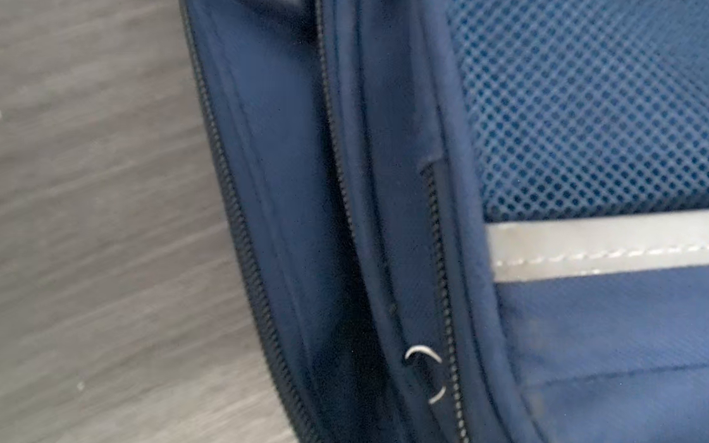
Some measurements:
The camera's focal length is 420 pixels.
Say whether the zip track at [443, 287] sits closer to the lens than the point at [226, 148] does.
yes
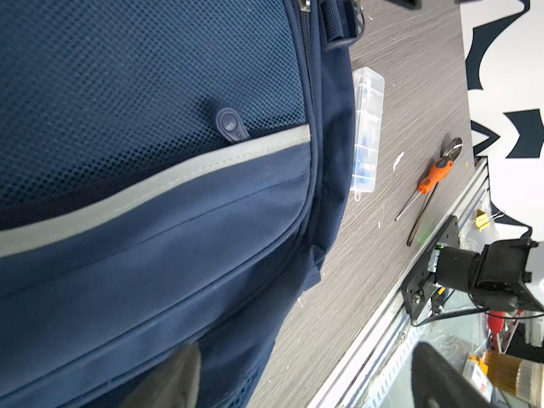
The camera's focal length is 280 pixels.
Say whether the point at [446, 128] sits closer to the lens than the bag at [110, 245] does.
no
